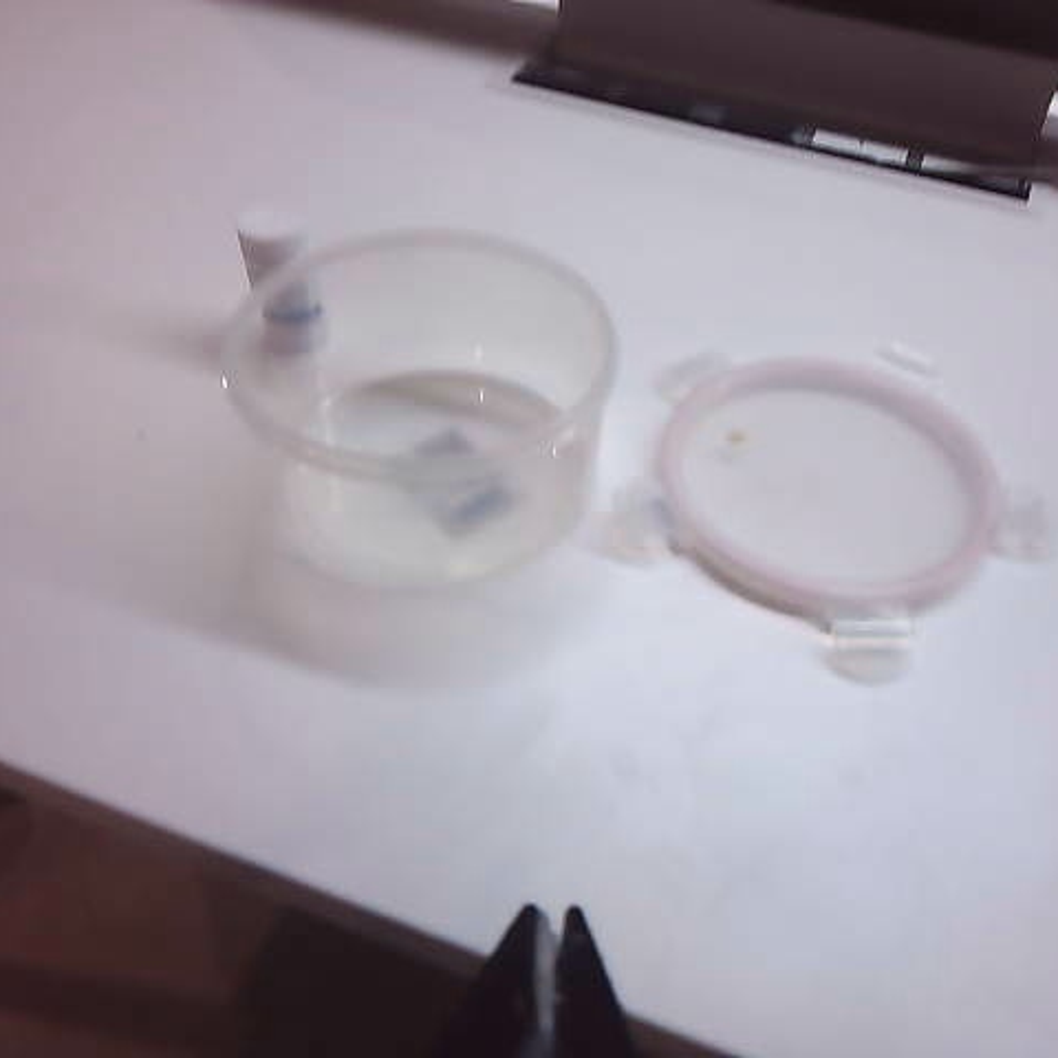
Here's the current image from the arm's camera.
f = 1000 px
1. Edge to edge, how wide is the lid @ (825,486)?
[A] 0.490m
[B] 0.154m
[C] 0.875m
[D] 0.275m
B
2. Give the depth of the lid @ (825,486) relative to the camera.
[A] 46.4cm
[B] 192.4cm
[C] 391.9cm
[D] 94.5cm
A
